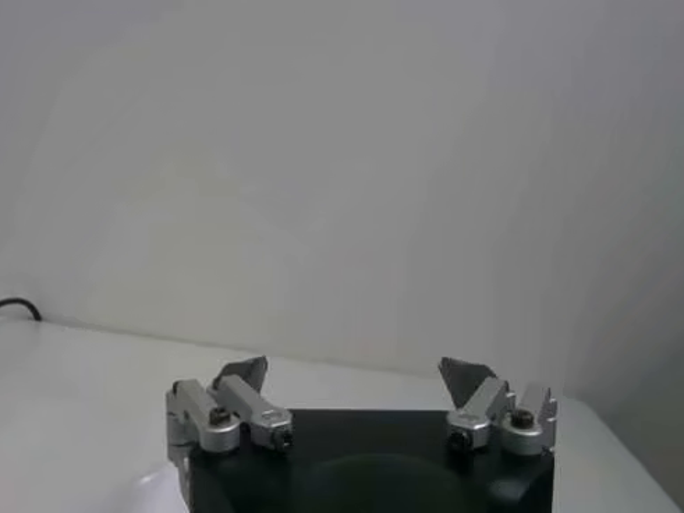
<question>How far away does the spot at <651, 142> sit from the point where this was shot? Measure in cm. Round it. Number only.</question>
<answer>44</answer>
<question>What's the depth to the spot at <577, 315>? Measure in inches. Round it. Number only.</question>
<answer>19</answer>
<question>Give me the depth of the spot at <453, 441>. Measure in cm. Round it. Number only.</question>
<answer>15</answer>
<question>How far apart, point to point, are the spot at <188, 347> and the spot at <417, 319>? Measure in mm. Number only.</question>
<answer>265</answer>
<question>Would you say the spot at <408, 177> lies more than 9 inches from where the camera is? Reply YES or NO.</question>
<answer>YES.</answer>
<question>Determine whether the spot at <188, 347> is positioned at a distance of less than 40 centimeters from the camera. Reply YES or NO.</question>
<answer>NO.</answer>
